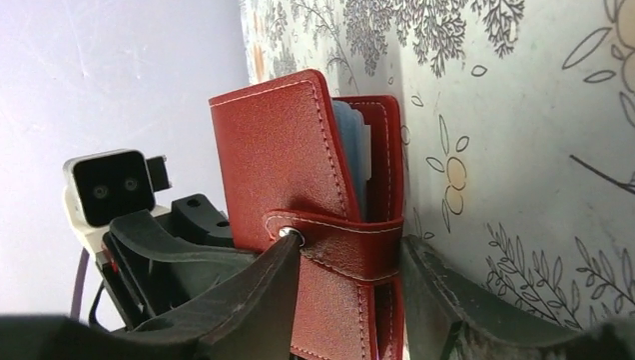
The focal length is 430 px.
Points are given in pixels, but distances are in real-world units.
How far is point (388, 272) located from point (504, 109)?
0.069 meters

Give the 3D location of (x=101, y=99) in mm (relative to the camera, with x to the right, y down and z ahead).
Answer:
(-296, -110, 619)

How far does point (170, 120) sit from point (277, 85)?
1.771 feet

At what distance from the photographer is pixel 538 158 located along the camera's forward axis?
0.082m

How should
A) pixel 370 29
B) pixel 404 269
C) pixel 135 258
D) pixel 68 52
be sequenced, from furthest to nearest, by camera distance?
pixel 68 52 → pixel 135 258 → pixel 370 29 → pixel 404 269

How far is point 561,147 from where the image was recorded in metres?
0.075

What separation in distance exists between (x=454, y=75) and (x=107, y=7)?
60.3 cm

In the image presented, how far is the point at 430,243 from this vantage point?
134 millimetres

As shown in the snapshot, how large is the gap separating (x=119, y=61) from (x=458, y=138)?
0.604 metres

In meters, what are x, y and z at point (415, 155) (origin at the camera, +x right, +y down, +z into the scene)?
(0.031, -0.008, 0.135)

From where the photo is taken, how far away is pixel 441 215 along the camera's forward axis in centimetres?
12.4

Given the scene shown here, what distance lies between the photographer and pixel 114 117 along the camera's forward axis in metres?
0.630

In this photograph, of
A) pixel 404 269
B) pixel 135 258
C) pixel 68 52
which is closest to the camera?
pixel 404 269

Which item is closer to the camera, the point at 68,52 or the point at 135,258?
the point at 135,258

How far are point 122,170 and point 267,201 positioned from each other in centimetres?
15.2

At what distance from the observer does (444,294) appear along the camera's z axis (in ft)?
0.288

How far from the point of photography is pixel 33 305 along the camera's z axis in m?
0.685

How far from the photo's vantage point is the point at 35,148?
620mm

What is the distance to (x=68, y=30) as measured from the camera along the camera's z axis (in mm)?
585

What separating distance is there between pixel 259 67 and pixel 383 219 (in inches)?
14.07

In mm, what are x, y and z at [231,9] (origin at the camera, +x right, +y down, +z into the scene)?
(-118, -236, 615)

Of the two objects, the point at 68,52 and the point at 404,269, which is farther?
the point at 68,52

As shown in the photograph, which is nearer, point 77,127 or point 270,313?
point 270,313
